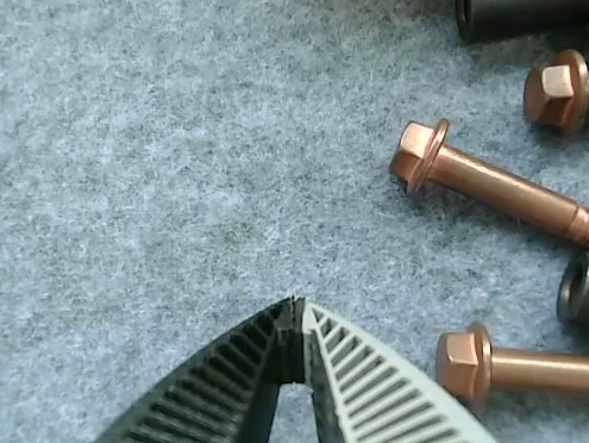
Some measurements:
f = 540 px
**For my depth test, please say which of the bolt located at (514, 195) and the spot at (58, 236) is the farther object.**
the spot at (58, 236)

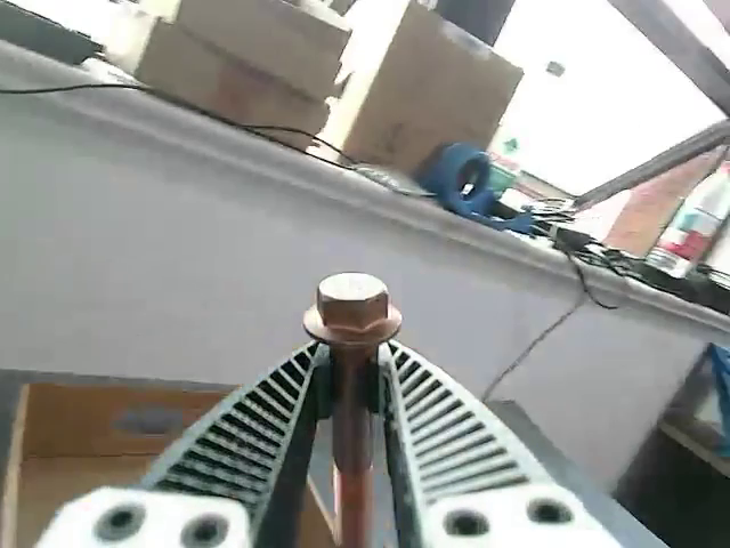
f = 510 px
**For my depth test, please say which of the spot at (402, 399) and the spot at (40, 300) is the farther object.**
the spot at (40, 300)

